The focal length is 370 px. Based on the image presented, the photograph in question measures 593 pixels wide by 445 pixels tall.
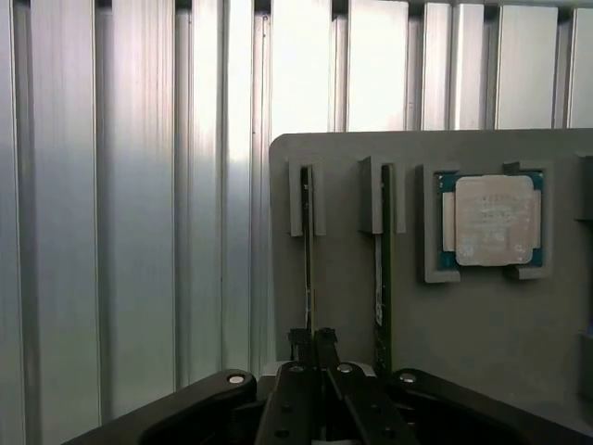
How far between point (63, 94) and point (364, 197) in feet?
0.52

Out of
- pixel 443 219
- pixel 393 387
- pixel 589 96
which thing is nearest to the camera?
pixel 393 387

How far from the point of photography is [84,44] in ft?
0.60

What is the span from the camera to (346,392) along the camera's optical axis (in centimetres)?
9.3

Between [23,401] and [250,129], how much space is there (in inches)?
7.28

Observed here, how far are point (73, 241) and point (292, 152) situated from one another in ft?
0.40

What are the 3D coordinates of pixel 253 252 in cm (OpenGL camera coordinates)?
(-2.2, -1.3, -19.0)

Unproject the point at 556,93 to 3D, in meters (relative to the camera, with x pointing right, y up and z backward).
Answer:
(0.139, 0.071, -0.192)

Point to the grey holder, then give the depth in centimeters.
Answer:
(481, 333), 18.7 centimeters

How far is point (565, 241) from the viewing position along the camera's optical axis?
18.7 centimetres

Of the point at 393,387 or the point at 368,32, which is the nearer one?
the point at 393,387

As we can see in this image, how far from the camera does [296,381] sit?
99mm

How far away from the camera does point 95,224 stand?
0.19 m

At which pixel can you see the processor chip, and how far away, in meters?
(490,220), 0.172 meters

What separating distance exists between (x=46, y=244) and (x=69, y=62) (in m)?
0.09

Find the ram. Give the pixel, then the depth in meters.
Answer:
(308,250), 0.169 meters

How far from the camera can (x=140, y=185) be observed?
18.6 centimetres

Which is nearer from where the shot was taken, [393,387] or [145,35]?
[393,387]

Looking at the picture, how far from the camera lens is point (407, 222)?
18.1 centimetres

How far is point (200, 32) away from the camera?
0.605ft
